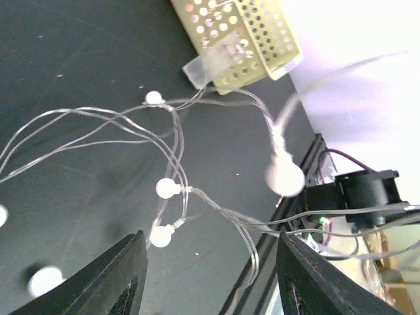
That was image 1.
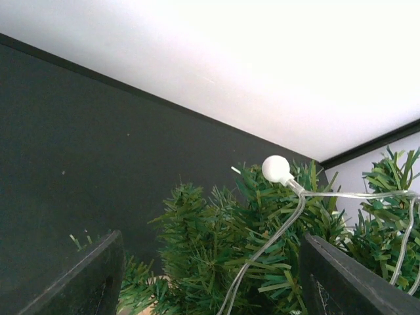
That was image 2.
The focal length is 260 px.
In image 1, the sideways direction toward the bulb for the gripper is left.
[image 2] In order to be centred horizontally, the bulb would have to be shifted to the left.
